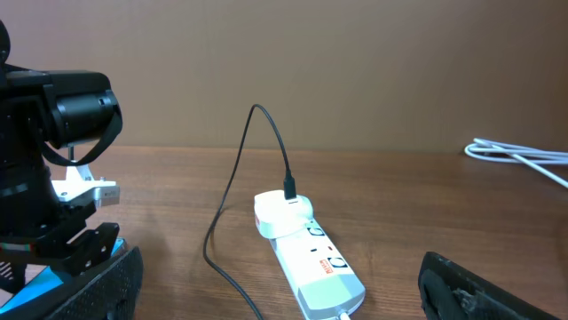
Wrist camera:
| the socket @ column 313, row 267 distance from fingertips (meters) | 0.226 |
